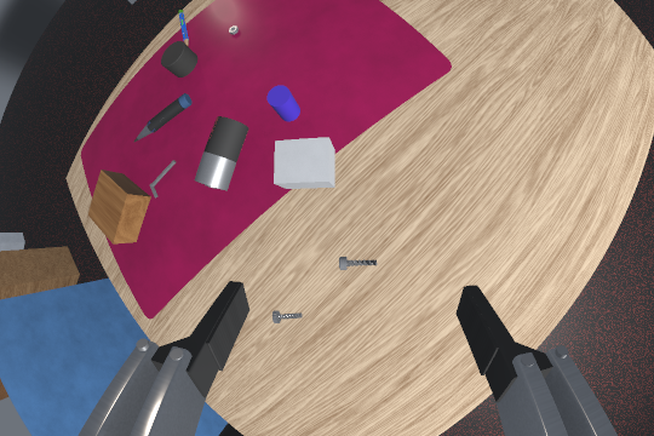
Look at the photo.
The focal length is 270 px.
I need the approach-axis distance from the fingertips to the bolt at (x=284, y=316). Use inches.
It's 3.5 in.
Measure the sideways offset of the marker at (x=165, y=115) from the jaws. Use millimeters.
I'd say 206 mm left.
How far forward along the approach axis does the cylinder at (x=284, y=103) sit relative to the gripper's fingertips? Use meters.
Approximately 0.133 m.
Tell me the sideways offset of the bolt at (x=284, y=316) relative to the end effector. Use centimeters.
6.3 cm left, approximately.
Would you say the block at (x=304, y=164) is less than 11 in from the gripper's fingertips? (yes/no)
Yes
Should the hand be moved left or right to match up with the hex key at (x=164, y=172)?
Pretty sure it's left.
